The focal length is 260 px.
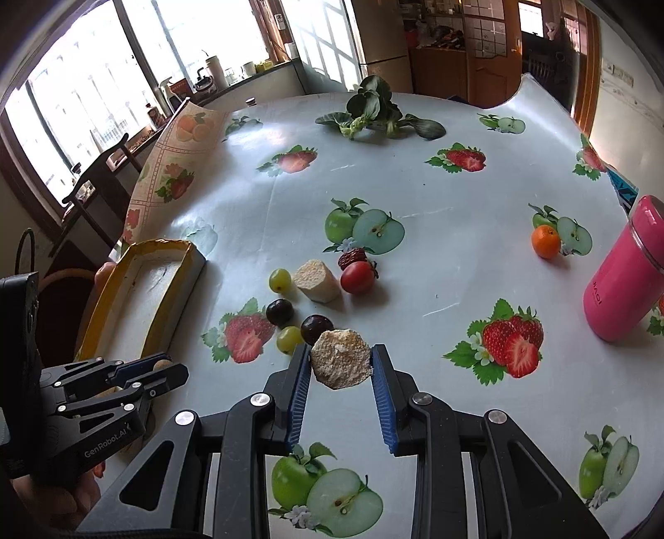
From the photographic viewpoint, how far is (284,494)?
15.2 cm

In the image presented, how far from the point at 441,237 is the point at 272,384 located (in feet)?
0.771

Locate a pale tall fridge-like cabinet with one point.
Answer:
(377, 29)

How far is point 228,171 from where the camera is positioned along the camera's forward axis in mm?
386

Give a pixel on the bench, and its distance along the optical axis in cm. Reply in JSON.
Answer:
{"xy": [415, 265], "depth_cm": 24.9}

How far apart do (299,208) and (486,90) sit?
2.235m

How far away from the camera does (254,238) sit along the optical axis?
319 millimetres

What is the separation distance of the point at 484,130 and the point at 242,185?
0.421m

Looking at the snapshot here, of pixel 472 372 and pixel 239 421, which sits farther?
pixel 472 372

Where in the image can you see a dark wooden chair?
[103, 165]

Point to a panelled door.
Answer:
(485, 45)

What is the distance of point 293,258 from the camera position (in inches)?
11.42

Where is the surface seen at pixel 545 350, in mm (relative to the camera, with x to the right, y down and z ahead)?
(178, 56, 162)

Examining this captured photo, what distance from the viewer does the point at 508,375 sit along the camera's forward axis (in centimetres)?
16.3

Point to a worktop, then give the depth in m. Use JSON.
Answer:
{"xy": [268, 72], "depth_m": 1.162}

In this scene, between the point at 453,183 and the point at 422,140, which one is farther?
the point at 422,140

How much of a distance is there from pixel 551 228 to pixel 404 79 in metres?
1.793

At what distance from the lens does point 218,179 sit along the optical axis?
15.16 inches

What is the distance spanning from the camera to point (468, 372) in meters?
0.177

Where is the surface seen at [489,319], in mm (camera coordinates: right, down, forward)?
(132, 30, 196)

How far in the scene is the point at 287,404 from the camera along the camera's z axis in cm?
7.3

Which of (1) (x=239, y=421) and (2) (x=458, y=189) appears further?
(2) (x=458, y=189)

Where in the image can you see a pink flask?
(623, 270)
